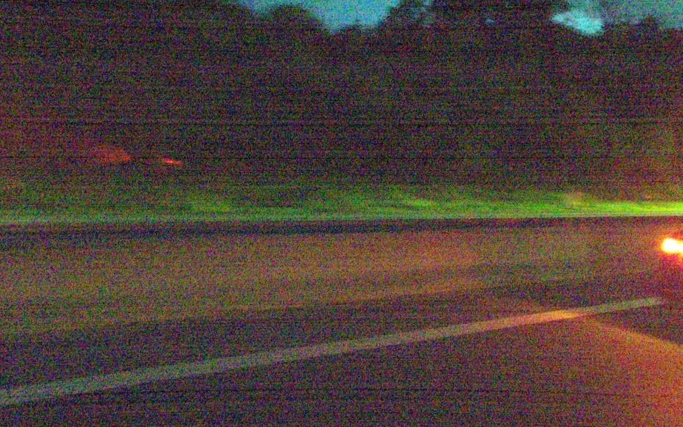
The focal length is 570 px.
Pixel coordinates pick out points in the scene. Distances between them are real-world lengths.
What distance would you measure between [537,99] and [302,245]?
174 feet

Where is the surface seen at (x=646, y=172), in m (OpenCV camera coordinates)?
(27.10, -3.57, 50.29)

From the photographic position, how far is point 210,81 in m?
38.5

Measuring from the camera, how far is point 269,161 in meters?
31.6

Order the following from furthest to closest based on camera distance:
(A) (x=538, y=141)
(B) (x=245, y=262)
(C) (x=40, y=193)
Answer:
(A) (x=538, y=141) > (C) (x=40, y=193) > (B) (x=245, y=262)

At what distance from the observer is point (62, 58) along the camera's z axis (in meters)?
34.3

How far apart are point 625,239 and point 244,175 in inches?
1073

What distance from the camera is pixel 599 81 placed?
7204cm

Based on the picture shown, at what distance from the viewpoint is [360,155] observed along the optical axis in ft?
111

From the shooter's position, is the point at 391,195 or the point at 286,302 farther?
the point at 391,195

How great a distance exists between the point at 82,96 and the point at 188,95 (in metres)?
6.25

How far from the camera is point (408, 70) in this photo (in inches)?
1985

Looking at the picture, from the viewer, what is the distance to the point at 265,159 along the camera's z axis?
103 ft

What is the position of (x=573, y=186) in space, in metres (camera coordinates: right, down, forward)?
(18.27, -2.10, 44.65)

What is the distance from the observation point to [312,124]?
38.0m

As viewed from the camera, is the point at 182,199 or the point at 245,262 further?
the point at 182,199

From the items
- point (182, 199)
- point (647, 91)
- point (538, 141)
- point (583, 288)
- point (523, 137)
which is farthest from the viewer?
point (647, 91)

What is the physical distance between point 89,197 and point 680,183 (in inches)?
2058

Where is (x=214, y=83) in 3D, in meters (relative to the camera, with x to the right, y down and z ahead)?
(-8.63, -8.46, 38.33)

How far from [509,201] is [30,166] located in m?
28.4

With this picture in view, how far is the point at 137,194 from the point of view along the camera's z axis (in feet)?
86.3

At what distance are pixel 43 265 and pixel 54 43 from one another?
3528 cm

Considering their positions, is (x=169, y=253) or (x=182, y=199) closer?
(x=169, y=253)
